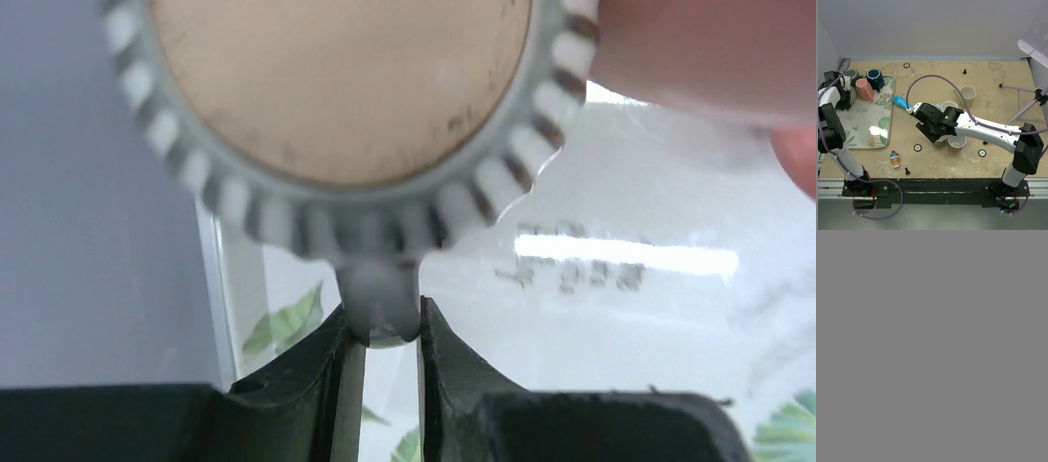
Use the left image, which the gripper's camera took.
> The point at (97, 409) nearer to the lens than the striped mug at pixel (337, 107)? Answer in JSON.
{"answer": true}
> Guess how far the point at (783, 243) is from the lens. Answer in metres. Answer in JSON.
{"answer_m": 0.148}
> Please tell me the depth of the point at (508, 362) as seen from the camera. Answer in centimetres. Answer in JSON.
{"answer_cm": 18.8}
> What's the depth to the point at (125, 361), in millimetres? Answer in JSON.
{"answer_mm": 234}
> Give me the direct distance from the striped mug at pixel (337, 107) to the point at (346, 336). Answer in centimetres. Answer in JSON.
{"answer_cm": 5.7}
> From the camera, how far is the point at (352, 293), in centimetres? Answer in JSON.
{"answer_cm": 10.0}
